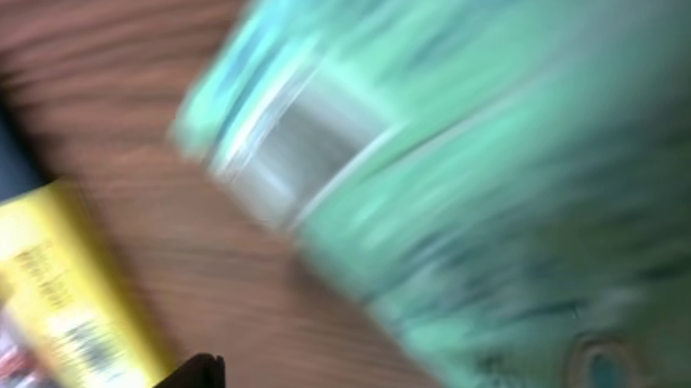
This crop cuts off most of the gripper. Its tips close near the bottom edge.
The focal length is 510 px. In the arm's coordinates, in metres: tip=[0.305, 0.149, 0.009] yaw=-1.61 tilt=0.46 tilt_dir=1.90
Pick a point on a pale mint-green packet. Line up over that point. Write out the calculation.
Pale mint-green packet: pixel (534, 112)
Where the gripper would land: (399, 327)
Gap right in the picture ≈ 0.019 m
Gap up in the picture ≈ 0.052 m
Picture right, in the arm's axes = (cos(yaw), sin(yaw)) = (cos(-1.61), sin(-1.61)) = (-0.039, -0.999)
Picture up, in the arm's axes = (-sin(yaw), cos(yaw)) = (0.999, -0.039)
Move = gap right * picture right + gap up * picture up = 0.019 * (-0.039, -0.999) + 0.052 * (0.999, -0.039) = (0.051, -0.021) m
New position = tip + move = (0.305, 0.149) + (0.051, -0.021) = (0.356, 0.128) m
Length of the move = sqrt(0.051^2 + (-0.021)^2) = 0.055 m
Lined up to begin with (within 0.02 m)? 0.055 >= 0.02, so no
